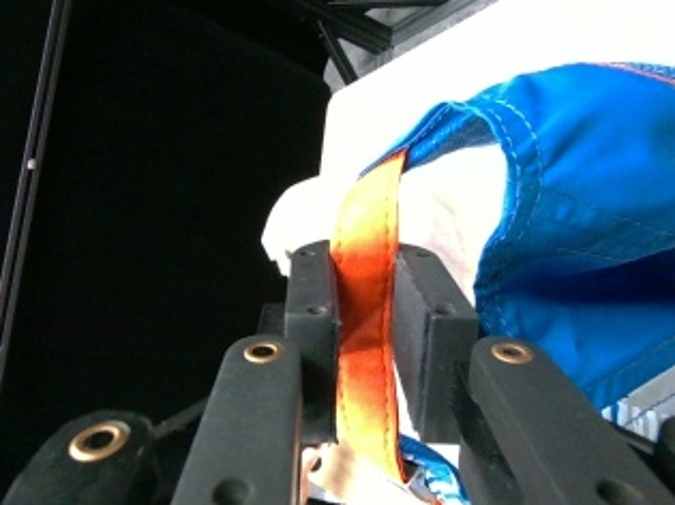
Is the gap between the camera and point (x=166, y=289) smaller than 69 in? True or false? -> True
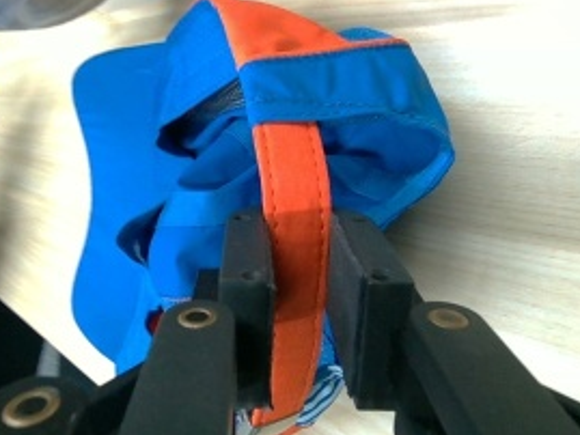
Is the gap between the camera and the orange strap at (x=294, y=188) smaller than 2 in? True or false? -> False
